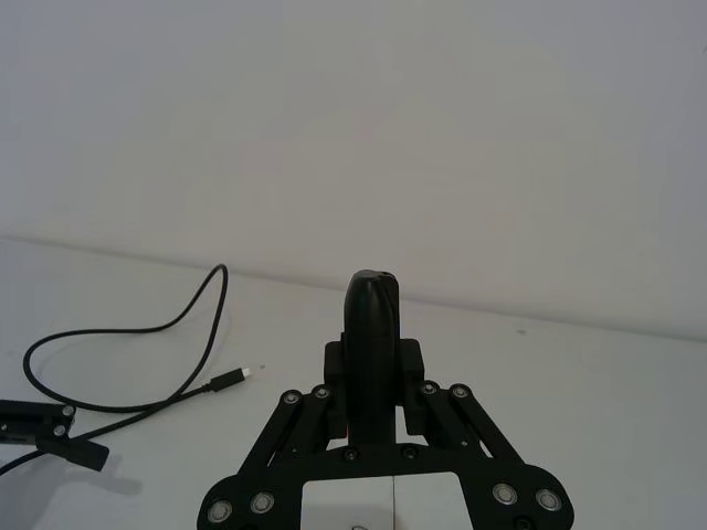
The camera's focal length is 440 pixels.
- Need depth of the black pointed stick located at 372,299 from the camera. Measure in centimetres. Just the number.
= 15
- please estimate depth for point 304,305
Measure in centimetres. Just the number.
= 48
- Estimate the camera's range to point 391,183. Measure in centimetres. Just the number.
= 54
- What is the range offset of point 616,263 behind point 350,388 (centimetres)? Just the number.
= 37
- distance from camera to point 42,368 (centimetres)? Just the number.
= 37
